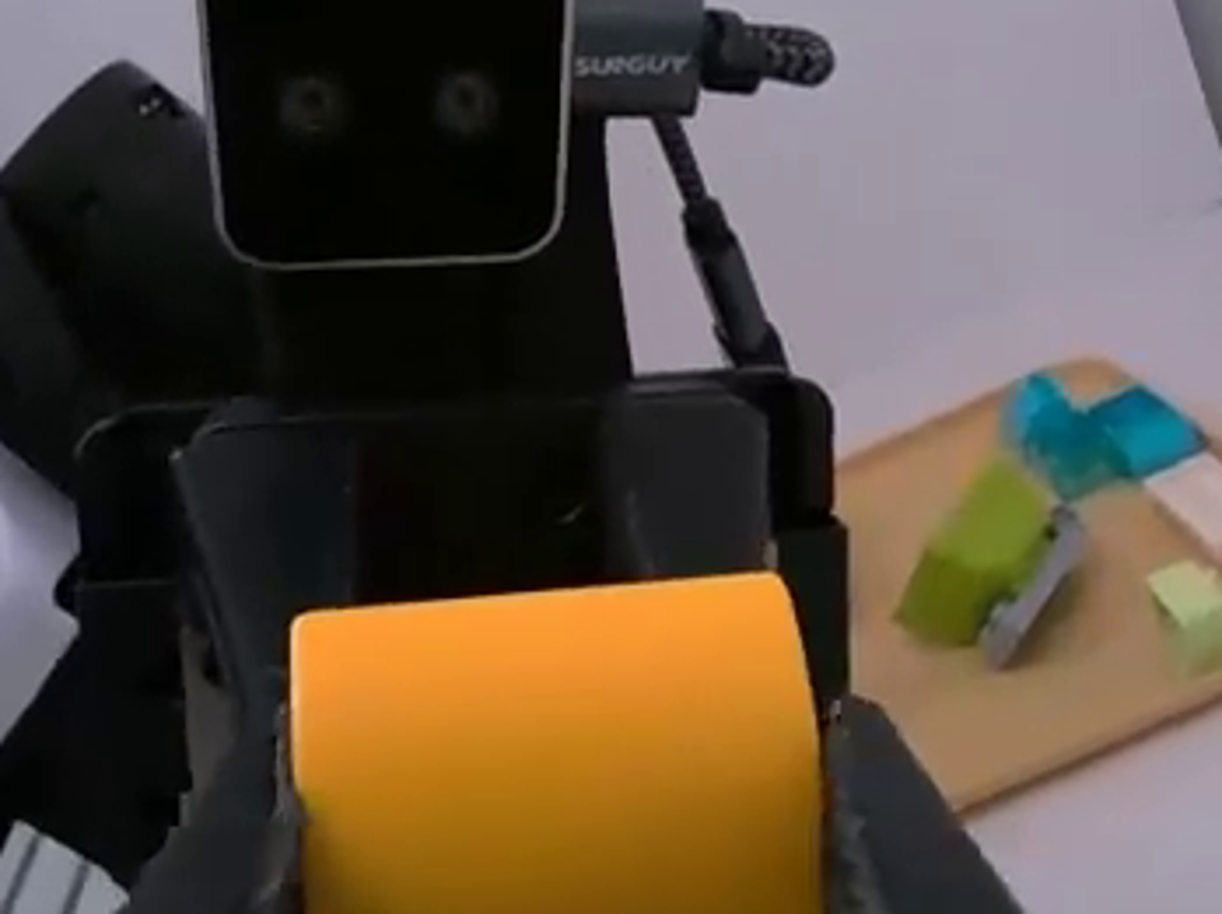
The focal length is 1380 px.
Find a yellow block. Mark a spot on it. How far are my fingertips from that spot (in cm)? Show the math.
Where the fingertips would meet: at (574, 786), depth: about 9.5 cm
Yellow block: at (554, 789), depth: about 8.1 cm
Forward = object depth - fingertip depth = 8.1 - 9.5 = -1.4 cm
Right of the fingertips: about -0.1 cm
Down from the fingertips: about -0.5 cm
Straight-line distance = sqrt(forward^2 + right^2 + down^2) = sqrt((-1.4)^2 + (-0.1)^2 + (-0.5)^2) = 1.5 cm
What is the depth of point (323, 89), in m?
0.162
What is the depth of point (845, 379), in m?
0.869
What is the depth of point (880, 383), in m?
0.845
